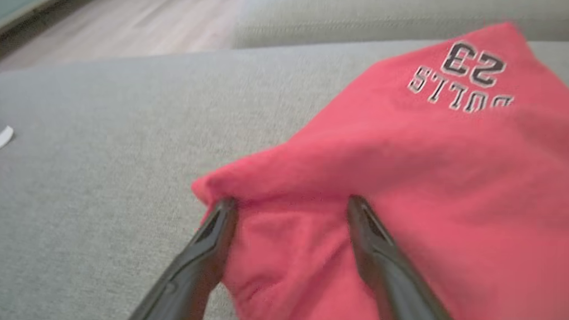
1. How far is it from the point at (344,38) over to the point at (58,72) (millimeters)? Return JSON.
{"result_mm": 387}
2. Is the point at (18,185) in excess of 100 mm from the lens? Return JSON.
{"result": true}
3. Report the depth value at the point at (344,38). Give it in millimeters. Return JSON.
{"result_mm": 427}
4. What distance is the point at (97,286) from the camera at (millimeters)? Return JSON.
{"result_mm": 129}
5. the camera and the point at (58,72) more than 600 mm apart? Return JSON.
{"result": false}
